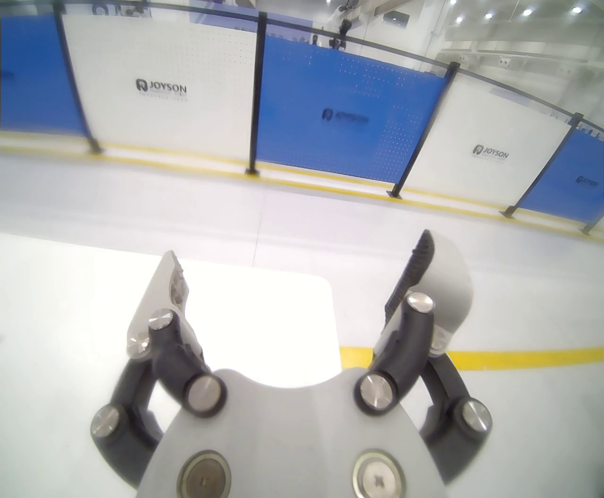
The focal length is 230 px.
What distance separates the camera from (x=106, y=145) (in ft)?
6.549

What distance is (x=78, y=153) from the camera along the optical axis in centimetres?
187.5

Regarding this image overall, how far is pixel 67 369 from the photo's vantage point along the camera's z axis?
11.28 inches

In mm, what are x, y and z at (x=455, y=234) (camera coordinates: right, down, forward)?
(1345, -26, 1918)

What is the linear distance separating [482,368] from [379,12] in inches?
91.64

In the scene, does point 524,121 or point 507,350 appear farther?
point 524,121

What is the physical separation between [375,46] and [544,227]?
2.581 meters

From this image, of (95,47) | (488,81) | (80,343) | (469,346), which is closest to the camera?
(80,343)

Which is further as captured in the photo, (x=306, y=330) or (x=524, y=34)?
(x=524, y=34)

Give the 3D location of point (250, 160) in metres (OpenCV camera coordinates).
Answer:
(-0.451, -0.708, 2.075)

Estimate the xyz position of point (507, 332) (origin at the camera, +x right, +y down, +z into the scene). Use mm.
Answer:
(1214, 555, 1243)

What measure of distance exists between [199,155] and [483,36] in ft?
8.434

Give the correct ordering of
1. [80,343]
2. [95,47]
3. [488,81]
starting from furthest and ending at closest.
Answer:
1. [488,81]
2. [95,47]
3. [80,343]

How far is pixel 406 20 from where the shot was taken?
5.153 feet

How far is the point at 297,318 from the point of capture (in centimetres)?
41.5

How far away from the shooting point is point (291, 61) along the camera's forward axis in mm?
1618

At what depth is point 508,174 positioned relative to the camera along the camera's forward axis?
7.365ft

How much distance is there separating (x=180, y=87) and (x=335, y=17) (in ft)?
4.114

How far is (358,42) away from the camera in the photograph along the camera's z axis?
158.3 centimetres

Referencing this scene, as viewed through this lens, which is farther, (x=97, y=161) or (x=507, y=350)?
(x=97, y=161)

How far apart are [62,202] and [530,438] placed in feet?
9.617

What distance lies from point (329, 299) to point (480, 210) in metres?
2.709

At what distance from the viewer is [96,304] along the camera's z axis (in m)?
0.365
